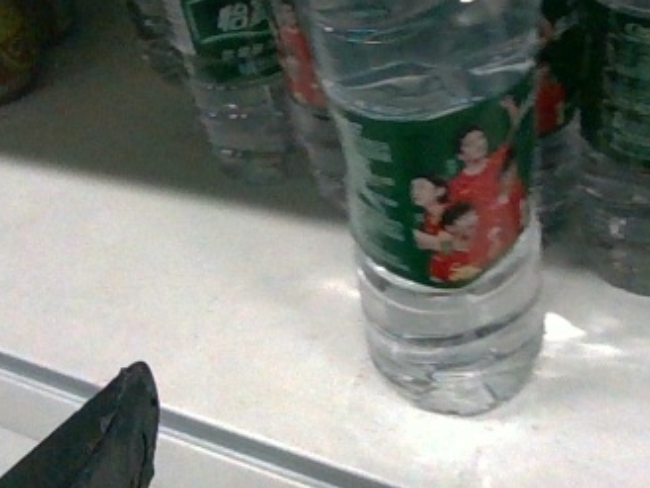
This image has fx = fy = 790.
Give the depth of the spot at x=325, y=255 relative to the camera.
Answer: Approx. 346 mm
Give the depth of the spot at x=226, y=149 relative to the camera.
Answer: Approx. 384 mm
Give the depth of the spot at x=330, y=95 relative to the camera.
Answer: Approx. 199 mm
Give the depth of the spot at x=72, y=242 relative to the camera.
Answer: Approx. 387 mm
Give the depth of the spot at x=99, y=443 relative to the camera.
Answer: Approx. 86 mm
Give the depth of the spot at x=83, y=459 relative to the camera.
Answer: Approx. 84 mm
